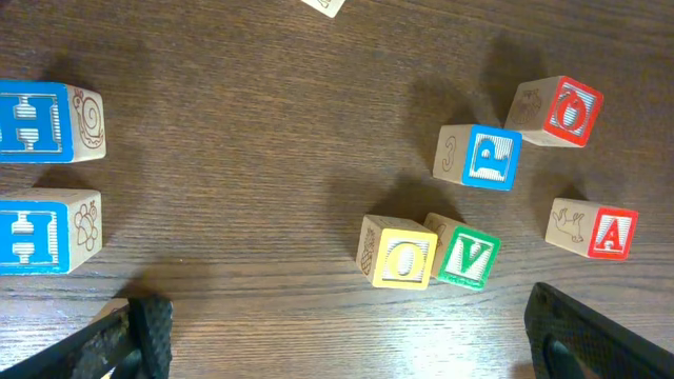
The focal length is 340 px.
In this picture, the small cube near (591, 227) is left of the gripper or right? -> right
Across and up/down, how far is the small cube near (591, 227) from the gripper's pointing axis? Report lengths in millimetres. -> 146 to the right; 32 down
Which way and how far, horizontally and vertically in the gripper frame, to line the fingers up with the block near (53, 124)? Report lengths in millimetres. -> 107 to the left; 38 up
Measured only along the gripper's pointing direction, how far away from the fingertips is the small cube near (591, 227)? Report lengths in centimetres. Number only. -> 9.4
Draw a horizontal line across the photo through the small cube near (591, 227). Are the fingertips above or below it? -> below
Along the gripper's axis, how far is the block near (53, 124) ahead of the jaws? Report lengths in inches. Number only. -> 2.2
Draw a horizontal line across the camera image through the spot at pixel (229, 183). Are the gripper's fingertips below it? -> yes
